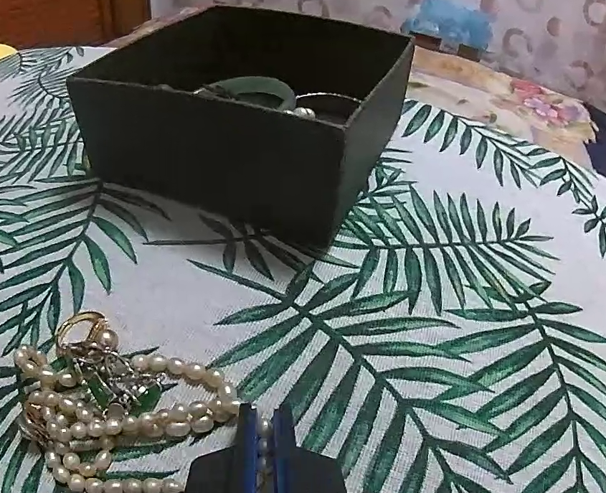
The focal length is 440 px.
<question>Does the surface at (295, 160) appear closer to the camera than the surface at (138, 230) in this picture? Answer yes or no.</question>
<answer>Yes.</answer>
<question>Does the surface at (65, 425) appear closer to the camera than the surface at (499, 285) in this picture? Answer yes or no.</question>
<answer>Yes.</answer>
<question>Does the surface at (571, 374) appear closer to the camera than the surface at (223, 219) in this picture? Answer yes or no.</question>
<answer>Yes.</answer>
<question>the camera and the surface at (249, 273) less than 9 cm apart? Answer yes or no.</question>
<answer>No.</answer>
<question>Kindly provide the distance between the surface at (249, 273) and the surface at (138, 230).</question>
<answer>5.5 cm.</answer>
